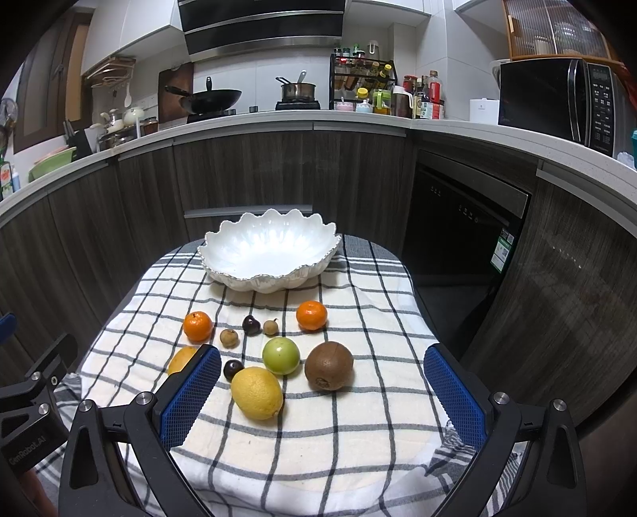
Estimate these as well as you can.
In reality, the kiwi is 5.5 cm wide.
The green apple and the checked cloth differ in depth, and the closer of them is the checked cloth.
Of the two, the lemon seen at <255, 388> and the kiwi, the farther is the kiwi.
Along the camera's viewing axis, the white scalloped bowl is 56.0 cm out.
